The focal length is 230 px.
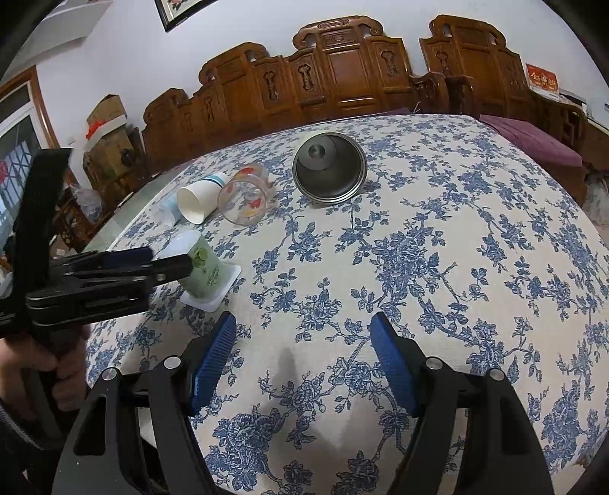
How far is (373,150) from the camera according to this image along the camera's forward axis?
0.396 meters

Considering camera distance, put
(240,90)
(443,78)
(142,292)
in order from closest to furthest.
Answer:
1. (142,292)
2. (443,78)
3. (240,90)

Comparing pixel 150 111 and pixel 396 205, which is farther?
pixel 150 111

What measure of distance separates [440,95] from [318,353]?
0.825 metres

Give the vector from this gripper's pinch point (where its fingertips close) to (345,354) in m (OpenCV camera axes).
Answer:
(0.028, 0.031, 0.022)

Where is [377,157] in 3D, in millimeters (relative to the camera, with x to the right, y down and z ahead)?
(128, -172, 366)

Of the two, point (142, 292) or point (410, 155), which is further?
point (410, 155)

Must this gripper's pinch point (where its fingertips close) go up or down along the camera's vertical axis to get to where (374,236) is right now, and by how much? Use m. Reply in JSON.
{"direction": "up", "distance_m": 0.057}

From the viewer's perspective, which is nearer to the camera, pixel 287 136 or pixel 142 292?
pixel 142 292

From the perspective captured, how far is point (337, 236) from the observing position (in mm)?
243

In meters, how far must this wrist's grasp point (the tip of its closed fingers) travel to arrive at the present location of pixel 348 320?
0.054

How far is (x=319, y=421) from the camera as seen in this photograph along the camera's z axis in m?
0.121

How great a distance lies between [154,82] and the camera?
122.4cm

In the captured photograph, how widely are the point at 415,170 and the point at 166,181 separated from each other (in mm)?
825

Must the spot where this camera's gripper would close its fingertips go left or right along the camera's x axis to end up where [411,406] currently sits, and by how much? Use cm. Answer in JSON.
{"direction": "right", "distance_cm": 3.6}

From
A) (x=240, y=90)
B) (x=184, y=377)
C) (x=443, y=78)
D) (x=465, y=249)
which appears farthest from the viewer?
(x=240, y=90)

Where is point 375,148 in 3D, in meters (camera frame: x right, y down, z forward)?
(0.138, -0.206, 0.398)

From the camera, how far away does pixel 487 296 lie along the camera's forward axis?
14.2cm

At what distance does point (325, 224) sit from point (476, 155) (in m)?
0.315

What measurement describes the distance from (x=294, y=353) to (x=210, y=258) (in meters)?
0.121

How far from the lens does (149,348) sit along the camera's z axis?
0.647ft

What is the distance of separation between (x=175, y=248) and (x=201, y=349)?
0.148 metres

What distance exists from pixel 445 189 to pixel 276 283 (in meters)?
0.237

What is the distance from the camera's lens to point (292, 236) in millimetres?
265

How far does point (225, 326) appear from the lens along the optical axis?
0.338ft

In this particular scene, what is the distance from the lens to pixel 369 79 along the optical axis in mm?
979

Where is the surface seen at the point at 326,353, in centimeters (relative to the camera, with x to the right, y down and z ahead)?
(1.7, 6.8, 15.6)
